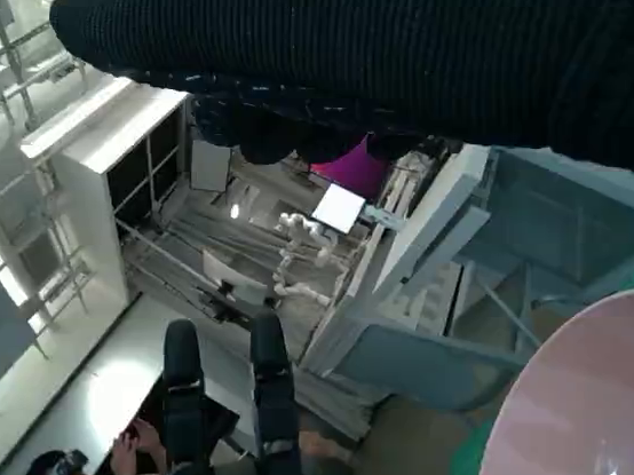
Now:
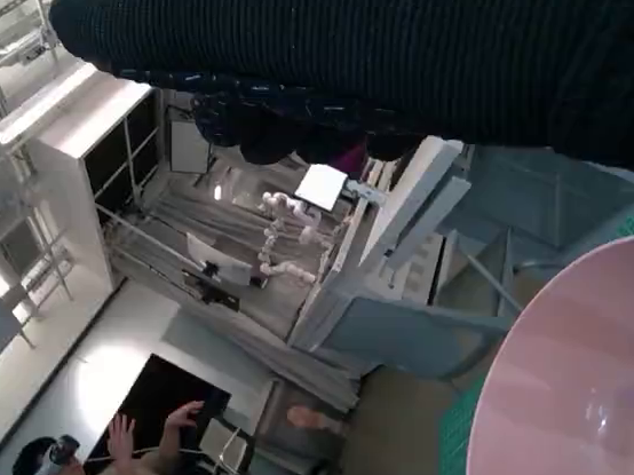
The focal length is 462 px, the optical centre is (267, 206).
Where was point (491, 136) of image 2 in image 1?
on the gripper
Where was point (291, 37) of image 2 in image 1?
moved
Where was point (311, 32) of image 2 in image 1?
moved
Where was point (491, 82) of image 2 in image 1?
on the gripper
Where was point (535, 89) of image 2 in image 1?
on the gripper
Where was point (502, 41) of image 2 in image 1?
on the gripper
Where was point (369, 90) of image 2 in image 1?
on the gripper
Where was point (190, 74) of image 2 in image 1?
on the gripper
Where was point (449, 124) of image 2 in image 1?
on the gripper
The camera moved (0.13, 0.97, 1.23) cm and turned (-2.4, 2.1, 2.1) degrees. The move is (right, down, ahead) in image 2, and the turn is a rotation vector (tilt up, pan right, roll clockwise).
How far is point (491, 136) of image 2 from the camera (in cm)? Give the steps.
Match in image 1: it moves with the camera, so can't triangulate
Depth by eye ≈ 7.5 cm
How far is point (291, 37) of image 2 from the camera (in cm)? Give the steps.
Match in image 1: it moved, so can't triangulate
Depth by eye ≈ 7.6 cm
